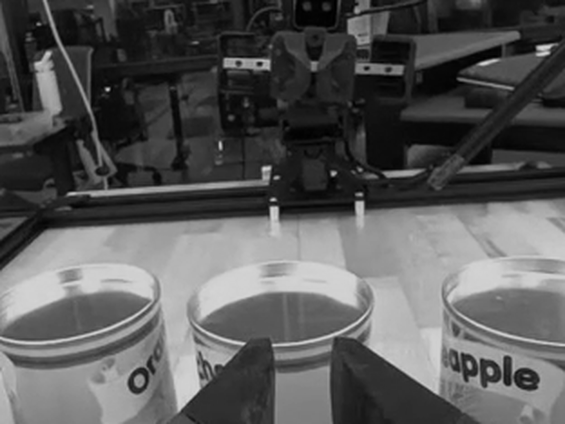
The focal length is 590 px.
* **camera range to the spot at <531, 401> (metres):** 0.189
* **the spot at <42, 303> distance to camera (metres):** 0.228
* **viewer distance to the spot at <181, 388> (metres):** 0.400
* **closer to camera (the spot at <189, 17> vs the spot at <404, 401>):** spot at <404, 401>
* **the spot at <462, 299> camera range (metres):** 0.219
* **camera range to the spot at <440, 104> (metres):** 1.059
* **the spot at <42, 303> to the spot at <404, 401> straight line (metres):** 0.189
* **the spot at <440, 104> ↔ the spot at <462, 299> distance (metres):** 0.893
